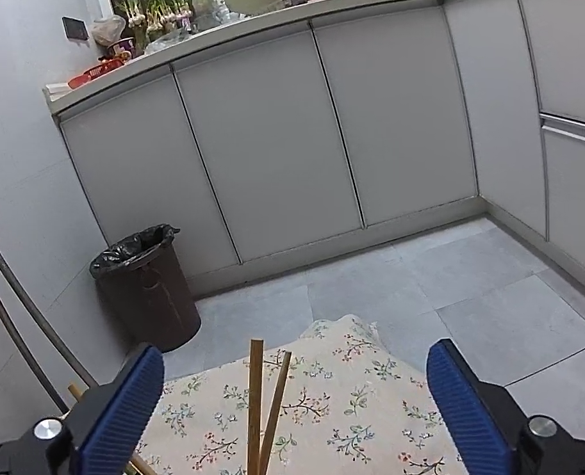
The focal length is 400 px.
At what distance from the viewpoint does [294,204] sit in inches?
46.34

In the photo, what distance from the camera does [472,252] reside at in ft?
3.514

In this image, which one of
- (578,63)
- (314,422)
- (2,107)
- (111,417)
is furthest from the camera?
(2,107)

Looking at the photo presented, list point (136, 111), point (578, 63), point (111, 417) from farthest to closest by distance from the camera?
point (136, 111), point (578, 63), point (111, 417)

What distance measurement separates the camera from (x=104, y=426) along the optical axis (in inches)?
2.83

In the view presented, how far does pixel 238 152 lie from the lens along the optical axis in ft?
3.617

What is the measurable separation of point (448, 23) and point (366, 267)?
786mm

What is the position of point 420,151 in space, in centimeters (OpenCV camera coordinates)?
(38.4, -26.1, 113.1)

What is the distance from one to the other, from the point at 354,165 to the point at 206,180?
17.15 inches

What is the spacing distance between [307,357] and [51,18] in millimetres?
1374

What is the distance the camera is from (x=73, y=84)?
40.50 inches

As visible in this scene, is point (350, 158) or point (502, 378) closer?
point (502, 378)

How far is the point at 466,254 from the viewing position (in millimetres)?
1073

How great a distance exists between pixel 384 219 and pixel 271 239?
35.8cm

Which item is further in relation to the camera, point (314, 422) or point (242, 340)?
point (242, 340)

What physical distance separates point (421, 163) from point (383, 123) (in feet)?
0.575

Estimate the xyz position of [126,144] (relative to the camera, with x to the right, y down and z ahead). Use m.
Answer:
(-0.488, -0.275, 1.068)

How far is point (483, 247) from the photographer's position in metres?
1.074

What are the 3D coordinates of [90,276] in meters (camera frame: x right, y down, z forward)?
(-0.584, 0.112, 1.033)

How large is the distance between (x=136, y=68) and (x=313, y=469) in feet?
3.449

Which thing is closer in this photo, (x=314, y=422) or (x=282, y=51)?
(x=314, y=422)

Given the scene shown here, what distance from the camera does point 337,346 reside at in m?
0.481

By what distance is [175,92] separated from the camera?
1.022 metres
